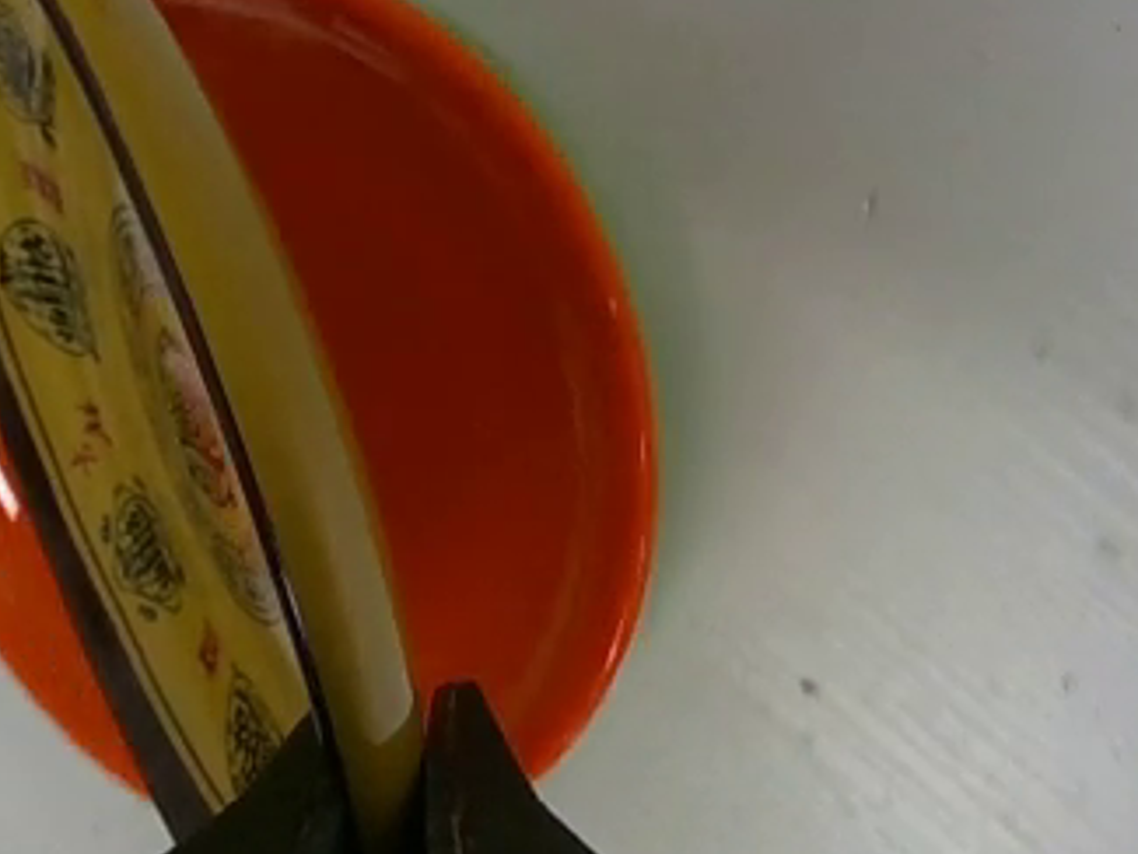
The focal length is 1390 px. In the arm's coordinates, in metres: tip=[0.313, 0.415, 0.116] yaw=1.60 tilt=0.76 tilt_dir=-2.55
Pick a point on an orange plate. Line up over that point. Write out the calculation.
Orange plate: pixel (435, 225)
Where the gripper would land: (613, 566)
Gap right in the image ≈ -0.029 m
Gap up in the image ≈ 0.049 m
Image right, in the arm's axes = (cos(yaw), sin(yaw)) = (cos(1.60), sin(1.60)) = (-0.029, 1.000)
Image up, in the arm's axes = (-sin(yaw), cos(yaw)) = (-1.000, -0.029)
Move = gap right × image right + gap up × image up = -0.029 × (-0.029, 1.000) + 0.049 × (-1.000, -0.029) = (-0.048, -0.030) m
New position = tip + move = (0.313, 0.415) + (-0.048, -0.030) = (0.265, 0.385) m
Length of the move = √((-0.048)² + (-0.030)²) = 0.057 m
Lined up to begin with (within 0.02 m)? 0.057 ≥ 0.02, so no
